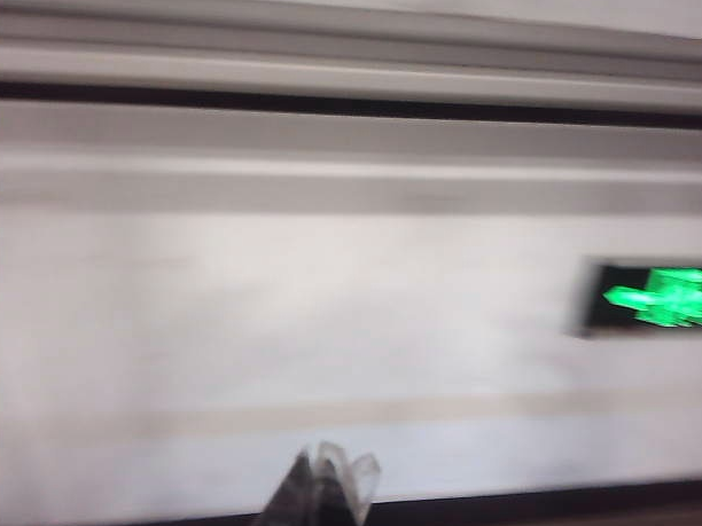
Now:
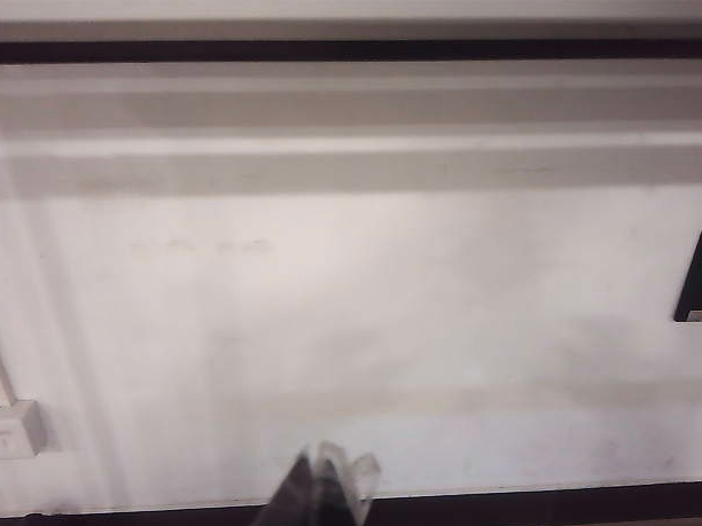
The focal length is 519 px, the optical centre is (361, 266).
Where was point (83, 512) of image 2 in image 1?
out of view
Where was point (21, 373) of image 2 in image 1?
out of view
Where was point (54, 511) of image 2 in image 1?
out of view
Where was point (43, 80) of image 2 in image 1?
out of view
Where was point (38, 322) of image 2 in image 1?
out of view
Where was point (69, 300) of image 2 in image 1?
out of view
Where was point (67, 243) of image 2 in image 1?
out of view
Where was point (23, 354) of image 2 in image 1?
out of view
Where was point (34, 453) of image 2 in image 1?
out of view
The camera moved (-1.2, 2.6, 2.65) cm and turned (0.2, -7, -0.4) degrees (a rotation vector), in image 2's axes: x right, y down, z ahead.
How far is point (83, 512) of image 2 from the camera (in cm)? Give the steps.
In image 1: out of view, so can't triangulate
Depth ≈ 62.0 cm
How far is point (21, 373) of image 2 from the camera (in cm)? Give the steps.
In image 1: out of view, so can't triangulate
Depth ≈ 52.3 cm
